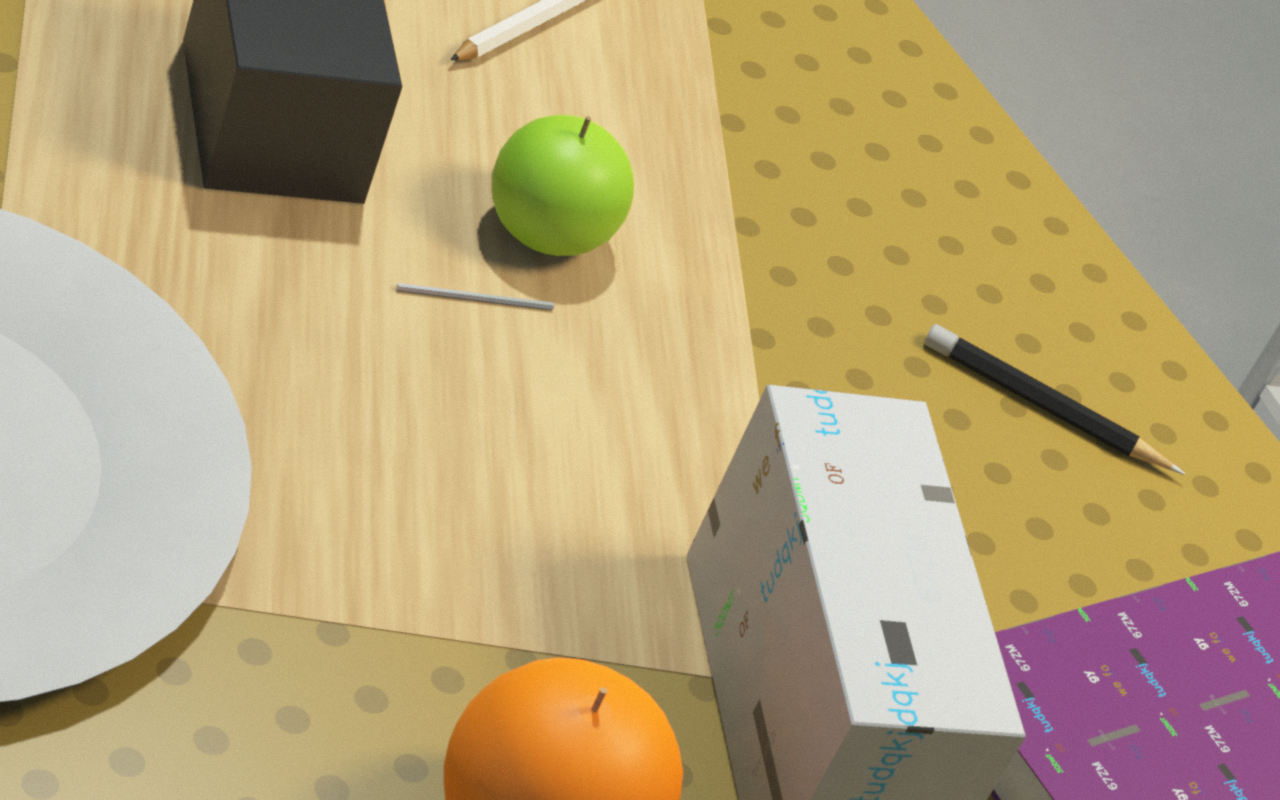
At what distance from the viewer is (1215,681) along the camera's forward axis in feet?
3.87

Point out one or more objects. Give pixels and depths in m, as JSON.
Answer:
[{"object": "pencil", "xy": [1044, 397], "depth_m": 1.302}]

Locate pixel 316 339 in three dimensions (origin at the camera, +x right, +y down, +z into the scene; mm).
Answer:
(-128, -24, 1201)

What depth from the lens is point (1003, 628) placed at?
1206 mm

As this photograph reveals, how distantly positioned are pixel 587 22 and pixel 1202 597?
40.5 cm

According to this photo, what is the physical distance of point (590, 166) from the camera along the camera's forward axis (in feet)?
4.08

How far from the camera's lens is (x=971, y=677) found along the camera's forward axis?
1039mm

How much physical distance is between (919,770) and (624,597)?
0.543ft

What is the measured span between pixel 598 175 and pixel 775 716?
275mm

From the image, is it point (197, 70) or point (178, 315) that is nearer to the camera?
point (178, 315)

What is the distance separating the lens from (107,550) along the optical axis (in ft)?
3.55

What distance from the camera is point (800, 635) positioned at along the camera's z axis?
1.06 meters

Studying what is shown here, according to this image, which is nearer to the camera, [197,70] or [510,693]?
[510,693]

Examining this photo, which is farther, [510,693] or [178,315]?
[178,315]

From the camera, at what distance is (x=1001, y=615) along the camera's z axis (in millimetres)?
1210

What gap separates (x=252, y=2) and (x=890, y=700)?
41.4cm

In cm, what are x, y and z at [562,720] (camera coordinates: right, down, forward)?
(-2.6, 10.6, 100.2)

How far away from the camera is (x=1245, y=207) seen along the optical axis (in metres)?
2.93
